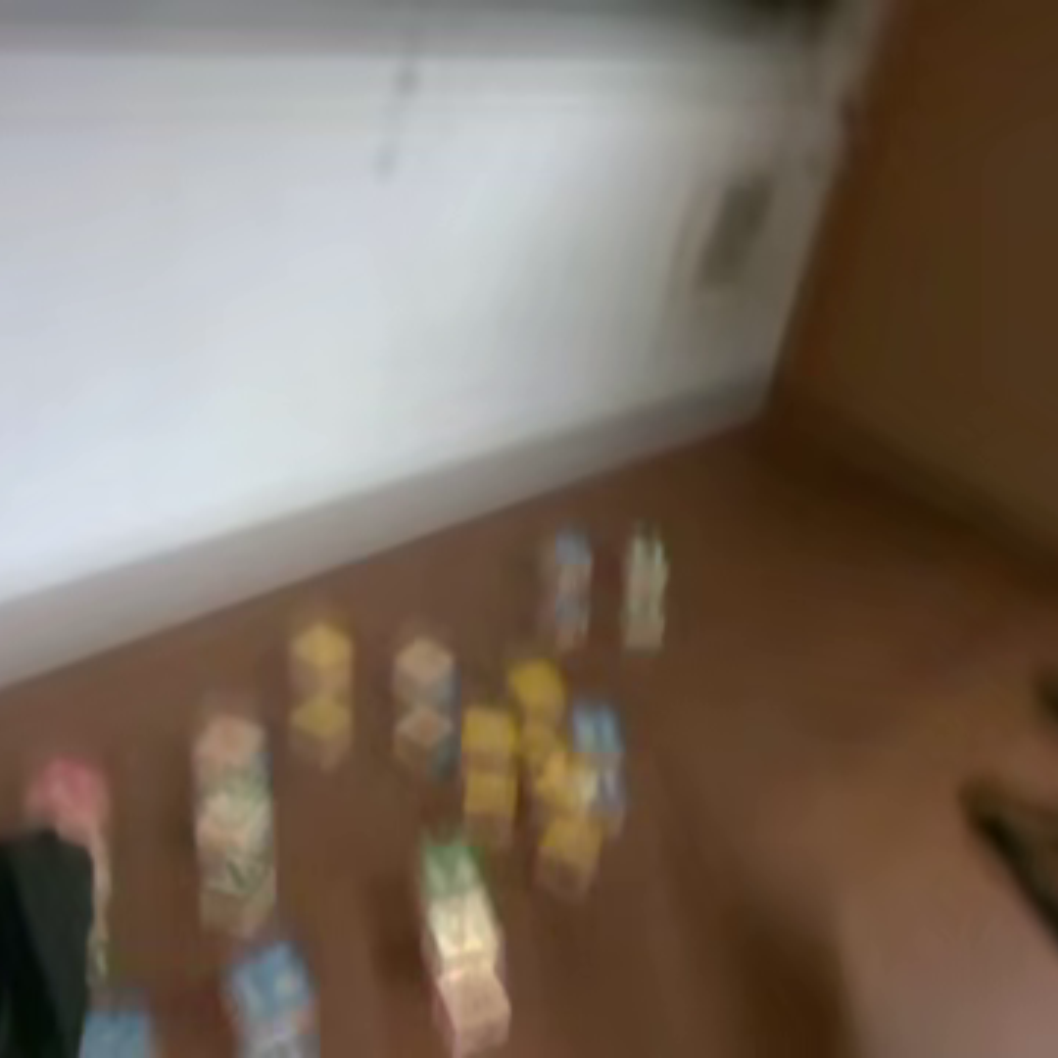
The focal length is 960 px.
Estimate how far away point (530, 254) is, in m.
0.804
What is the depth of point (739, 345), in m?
1.103
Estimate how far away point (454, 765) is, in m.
0.607
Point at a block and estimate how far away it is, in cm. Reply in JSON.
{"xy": [571, 836], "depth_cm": 57.6}
